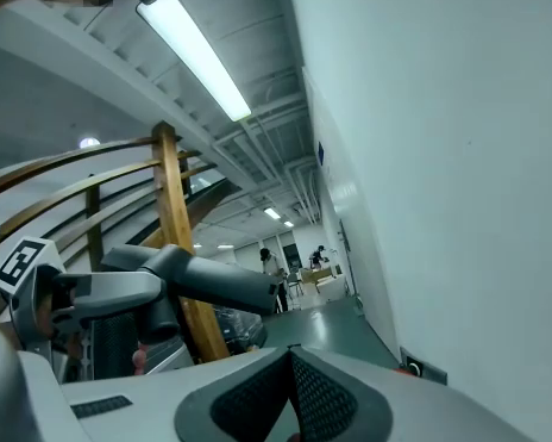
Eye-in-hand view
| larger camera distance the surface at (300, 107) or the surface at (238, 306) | the surface at (300, 107) |
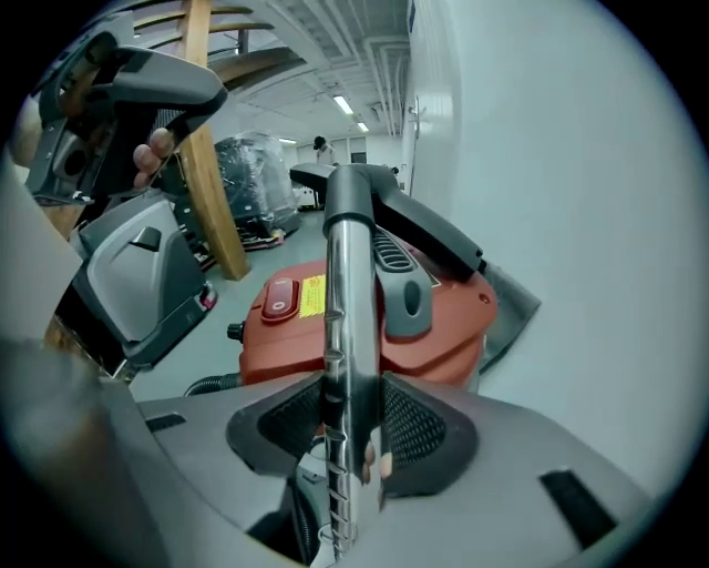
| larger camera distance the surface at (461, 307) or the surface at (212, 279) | the surface at (212, 279) |
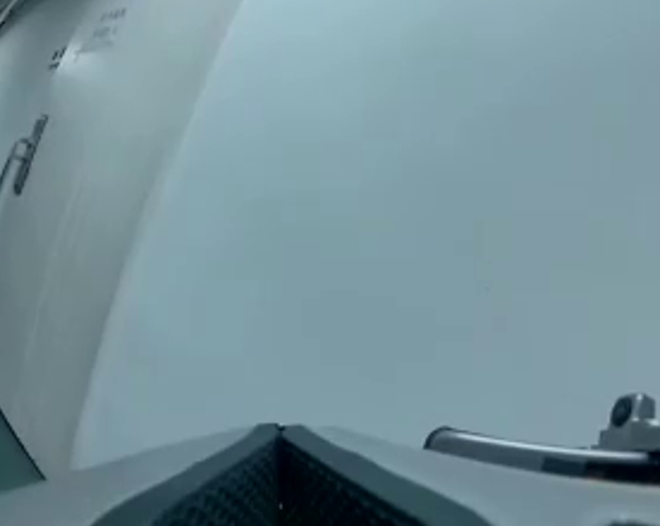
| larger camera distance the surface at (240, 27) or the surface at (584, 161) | the surface at (240, 27) |
